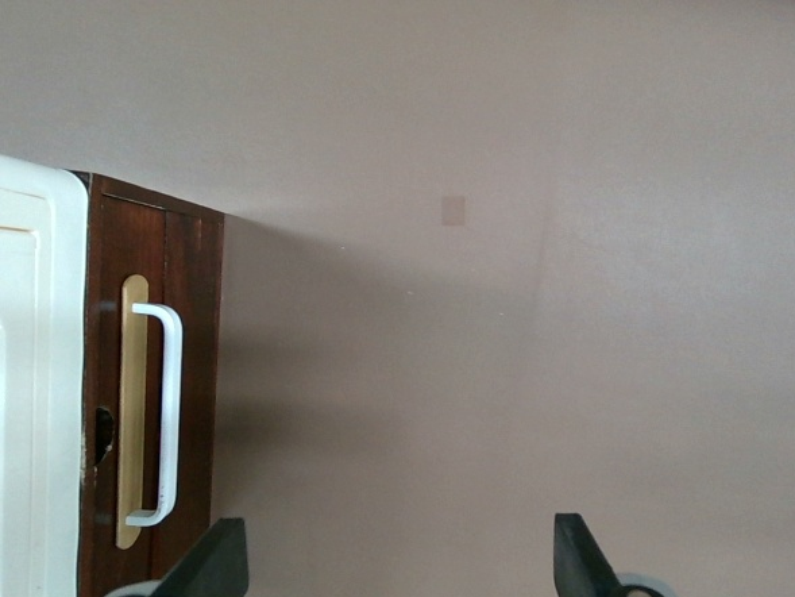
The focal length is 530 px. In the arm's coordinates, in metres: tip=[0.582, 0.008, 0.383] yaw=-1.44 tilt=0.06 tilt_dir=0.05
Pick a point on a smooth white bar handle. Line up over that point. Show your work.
Smooth white bar handle: at (170, 412)
Where the gripper would land: (420, 343)
Gap right in the image ≈ -0.185 m
Gap up in the image ≈ -0.030 m
Image right, in the arm's axes = (cos(yaw), sin(yaw)) = (cos(-1.44), sin(-1.44)) = (0.130, -0.991)
Image up, in the arm's axes = (-sin(yaw), cos(yaw)) = (0.991, 0.130)
Move = gap right · image right + gap up · image up = -0.185 · (0.130, -0.991) + (-0.030) · (0.991, 0.130) = (-0.054, 0.179) m
Target = tip + move = (0.582, 0.008) + (-0.054, 0.179) = (0.528, 0.187) m
Length of the move = √((-0.054)² + 0.179²) = 0.187 m
Lined up already (within 0.02 m)? 0.187 ≥ 0.02, so no
